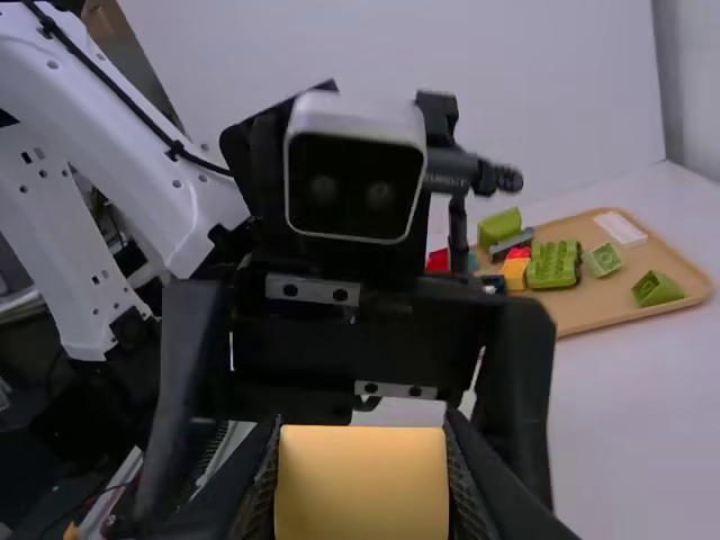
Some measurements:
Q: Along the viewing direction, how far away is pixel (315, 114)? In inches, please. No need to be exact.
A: Approximately 5 in.
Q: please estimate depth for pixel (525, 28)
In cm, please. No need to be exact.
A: Approximately 69 cm.
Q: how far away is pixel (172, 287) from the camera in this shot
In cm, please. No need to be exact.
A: Approximately 15 cm.
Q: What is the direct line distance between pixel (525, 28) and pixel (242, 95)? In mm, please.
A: Approximately 483 mm.
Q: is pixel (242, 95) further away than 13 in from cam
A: Yes.
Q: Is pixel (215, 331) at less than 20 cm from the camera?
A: Yes.
